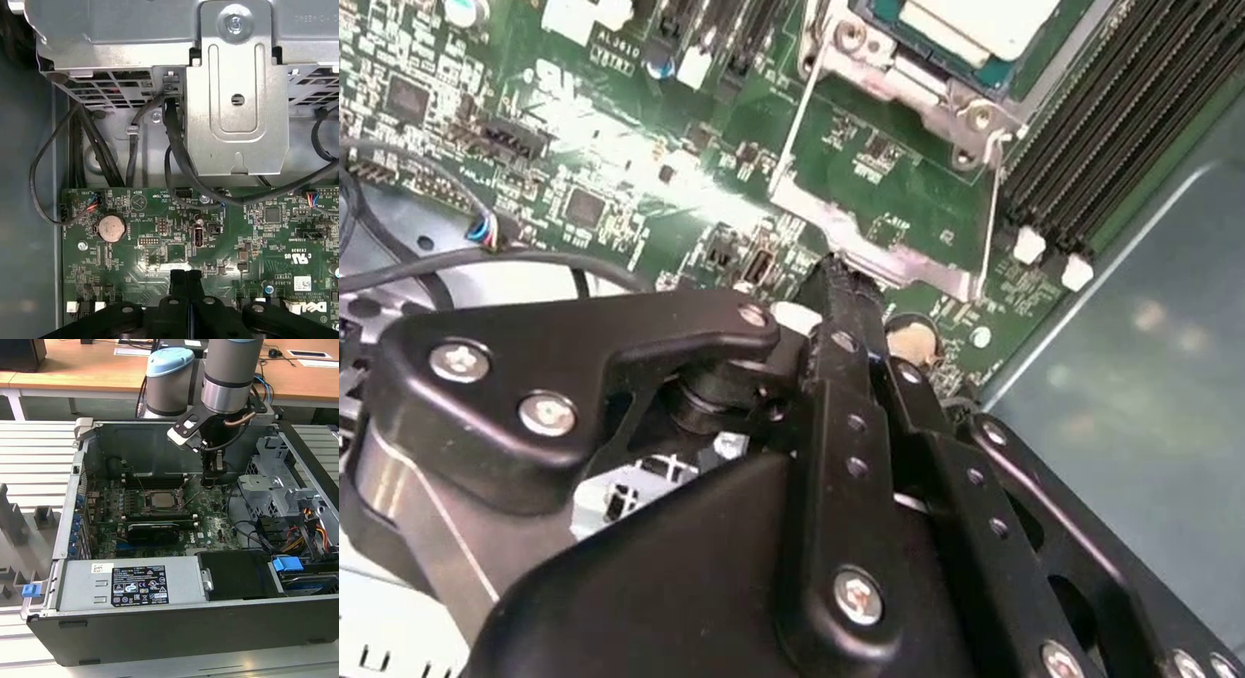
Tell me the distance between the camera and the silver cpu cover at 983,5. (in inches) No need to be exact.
6
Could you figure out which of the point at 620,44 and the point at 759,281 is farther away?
point at 759,281
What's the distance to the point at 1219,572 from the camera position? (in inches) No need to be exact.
5
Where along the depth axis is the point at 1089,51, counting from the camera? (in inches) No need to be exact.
7
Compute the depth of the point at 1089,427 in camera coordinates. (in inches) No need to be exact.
7
